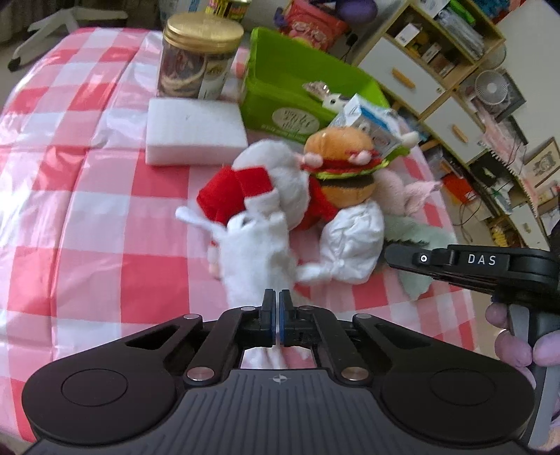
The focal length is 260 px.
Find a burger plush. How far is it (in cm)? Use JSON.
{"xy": [341, 157], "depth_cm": 20.0}
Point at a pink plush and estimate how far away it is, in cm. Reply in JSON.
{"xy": [399, 200], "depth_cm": 26.3}
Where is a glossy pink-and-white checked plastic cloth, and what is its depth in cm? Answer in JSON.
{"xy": [100, 263], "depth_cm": 16.7}
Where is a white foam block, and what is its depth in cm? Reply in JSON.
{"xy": [187, 131], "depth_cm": 21.5}
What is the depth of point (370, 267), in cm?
22.6
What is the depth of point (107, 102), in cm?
22.3
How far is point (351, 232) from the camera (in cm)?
20.9
